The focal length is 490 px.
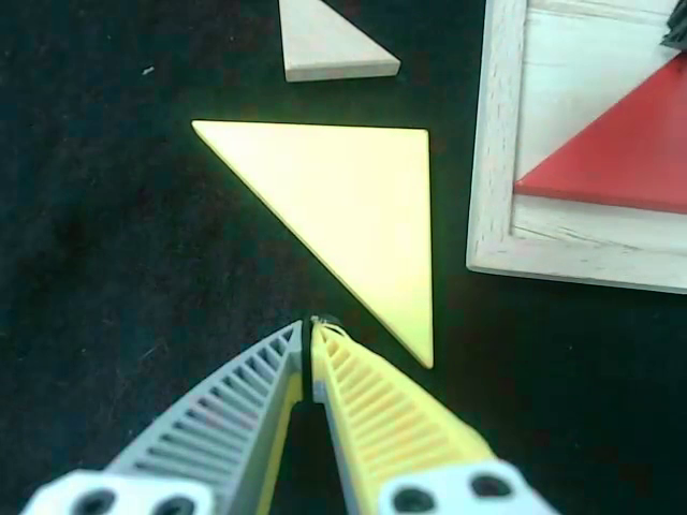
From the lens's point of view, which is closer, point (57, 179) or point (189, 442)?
point (189, 442)

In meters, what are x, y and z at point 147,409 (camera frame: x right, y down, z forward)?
(-0.051, 0.043, 0.135)

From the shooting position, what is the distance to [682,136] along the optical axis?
0.14 m

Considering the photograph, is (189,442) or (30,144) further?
(30,144)

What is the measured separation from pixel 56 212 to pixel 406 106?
0.350 feet

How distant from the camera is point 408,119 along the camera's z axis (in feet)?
0.48

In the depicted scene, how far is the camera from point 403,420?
91 mm

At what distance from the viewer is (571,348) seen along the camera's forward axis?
0.453 feet

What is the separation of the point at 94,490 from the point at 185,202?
0.09 m

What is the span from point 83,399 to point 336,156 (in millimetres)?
99

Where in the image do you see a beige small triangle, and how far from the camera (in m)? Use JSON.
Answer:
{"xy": [327, 48], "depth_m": 0.147}

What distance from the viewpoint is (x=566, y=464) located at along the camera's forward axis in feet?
0.44

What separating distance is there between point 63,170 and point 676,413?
188 mm

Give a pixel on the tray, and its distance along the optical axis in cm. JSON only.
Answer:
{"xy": [493, 215], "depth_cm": 14.0}

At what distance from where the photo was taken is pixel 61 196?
14.2 centimetres

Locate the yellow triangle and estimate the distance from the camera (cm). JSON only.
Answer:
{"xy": [354, 215], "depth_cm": 14.1}

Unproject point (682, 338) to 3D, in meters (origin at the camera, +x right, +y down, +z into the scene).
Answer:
(0.099, 0.025, 0.138)

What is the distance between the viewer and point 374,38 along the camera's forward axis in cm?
15.0

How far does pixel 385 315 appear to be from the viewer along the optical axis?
13.8cm
